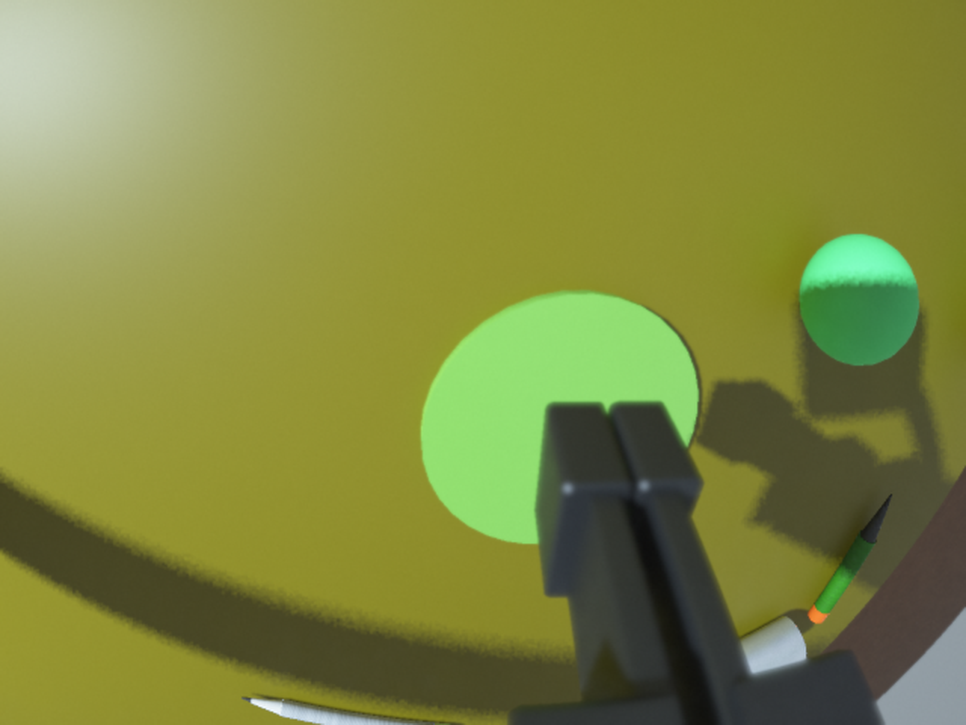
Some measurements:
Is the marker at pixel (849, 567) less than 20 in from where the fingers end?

Yep

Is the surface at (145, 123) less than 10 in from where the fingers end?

Yep

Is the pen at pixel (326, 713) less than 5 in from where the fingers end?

Nope

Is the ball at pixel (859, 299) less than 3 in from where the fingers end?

Nope

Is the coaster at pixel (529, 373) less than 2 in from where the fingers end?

Nope

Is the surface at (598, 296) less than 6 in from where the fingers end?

Yep

